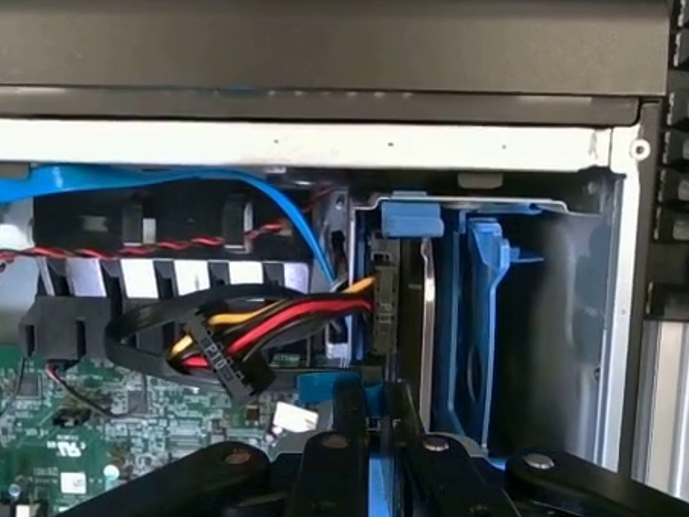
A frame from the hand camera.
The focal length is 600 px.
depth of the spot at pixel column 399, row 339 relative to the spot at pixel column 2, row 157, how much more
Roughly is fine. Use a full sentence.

The depth offset of the spot at pixel column 399, row 339 relative to the spot at pixel column 2, row 157 is 3 cm.

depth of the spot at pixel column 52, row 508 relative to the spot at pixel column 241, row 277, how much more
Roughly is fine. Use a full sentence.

The depth offset of the spot at pixel column 52, row 508 relative to the spot at pixel column 241, row 277 is 10 cm.

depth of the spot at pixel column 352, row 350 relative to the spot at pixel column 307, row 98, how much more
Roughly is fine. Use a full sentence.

The depth offset of the spot at pixel column 352, row 350 relative to the spot at pixel column 307, row 98 is 8 cm.

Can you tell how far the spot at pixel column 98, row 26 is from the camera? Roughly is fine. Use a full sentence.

The spot at pixel column 98, row 26 lies at roughly 14 cm from the camera.

